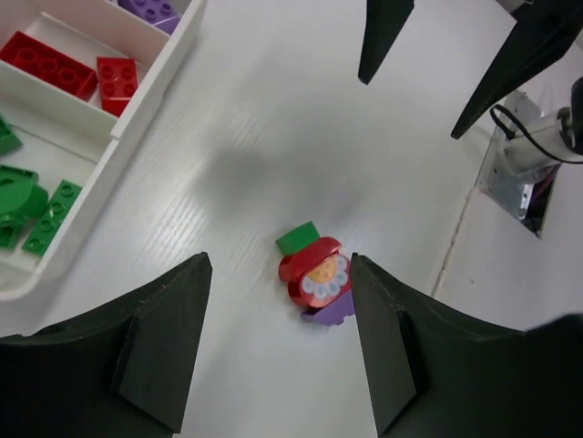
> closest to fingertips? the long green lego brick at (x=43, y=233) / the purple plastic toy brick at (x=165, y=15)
long green lego brick
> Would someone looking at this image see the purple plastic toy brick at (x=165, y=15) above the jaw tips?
yes
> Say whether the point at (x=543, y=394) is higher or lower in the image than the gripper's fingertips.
lower
